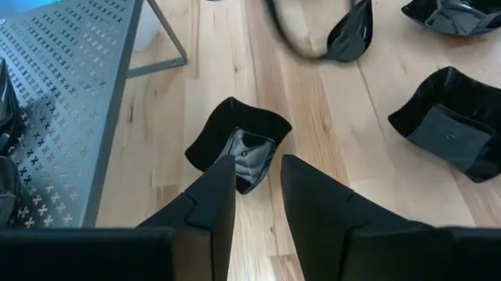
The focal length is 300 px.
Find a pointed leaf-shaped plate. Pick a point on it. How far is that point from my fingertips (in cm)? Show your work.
Where the fingertips would meet: pixel (260, 170), depth ≈ 11.0 cm
Pointed leaf-shaped plate: pixel (351, 36), depth ≈ 35.2 cm
Forward = object depth - fingertip depth = 35.2 - 11.0 = 24.2 cm
Right of the fingertips ≈ 13.0 cm
Down from the fingertips ≈ -11.6 cm
Distance = √(forward² + right² + down²) = √(24.2² + 13.0² + (-11.6)²) = 29.8 cm
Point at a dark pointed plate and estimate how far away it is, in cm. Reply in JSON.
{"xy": [463, 7], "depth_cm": 31.6}
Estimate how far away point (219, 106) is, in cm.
32.8
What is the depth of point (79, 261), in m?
0.036
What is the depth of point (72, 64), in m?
0.278
